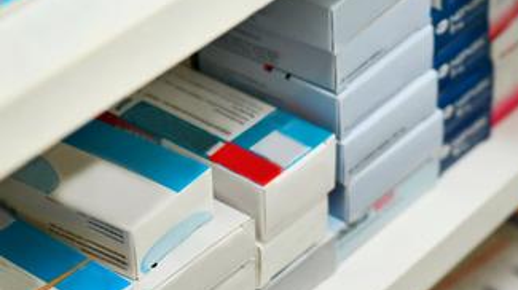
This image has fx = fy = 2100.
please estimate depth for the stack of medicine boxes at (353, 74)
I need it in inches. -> 33.2in
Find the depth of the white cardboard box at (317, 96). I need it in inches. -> 33.2in
